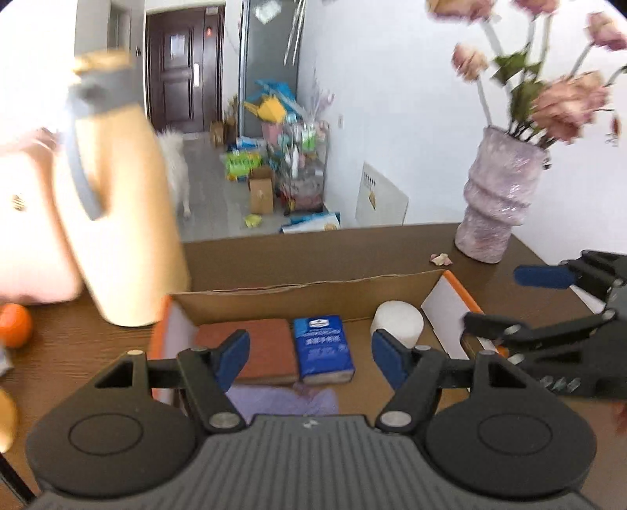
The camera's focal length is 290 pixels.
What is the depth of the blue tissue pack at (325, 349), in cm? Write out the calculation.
True span ≈ 5.4 cm
Endpoints: (296, 354), (348, 346)
Span in the image = √((348 - 296)² + (354 - 346)²) = 53 px
Depth = focal length × true span / span in the image = 290 × 5.4 / 53 = 29.5 cm
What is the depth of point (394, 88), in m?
1.058
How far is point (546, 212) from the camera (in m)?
0.505
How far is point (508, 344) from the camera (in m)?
0.128
